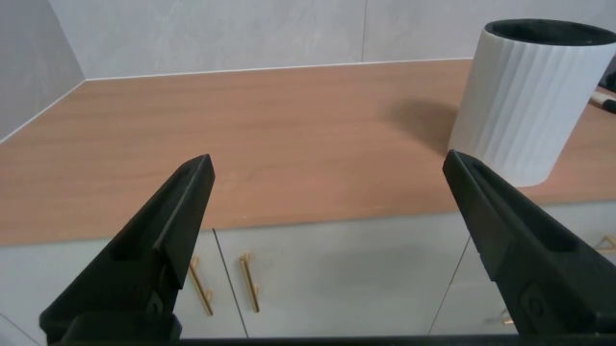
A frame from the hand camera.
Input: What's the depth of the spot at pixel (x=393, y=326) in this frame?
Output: 70.2 cm
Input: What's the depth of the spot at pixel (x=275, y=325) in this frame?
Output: 64.5 cm
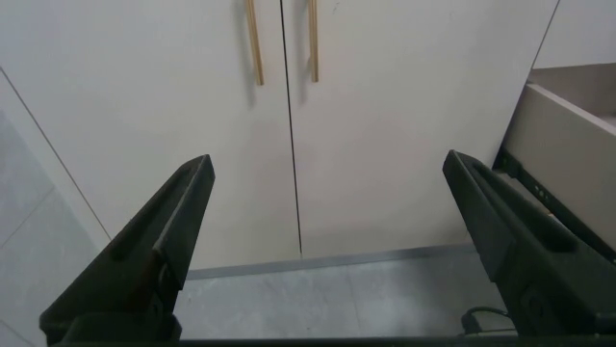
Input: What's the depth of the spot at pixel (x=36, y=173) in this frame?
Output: 51.6 cm
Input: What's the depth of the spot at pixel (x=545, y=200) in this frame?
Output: 54.5 cm
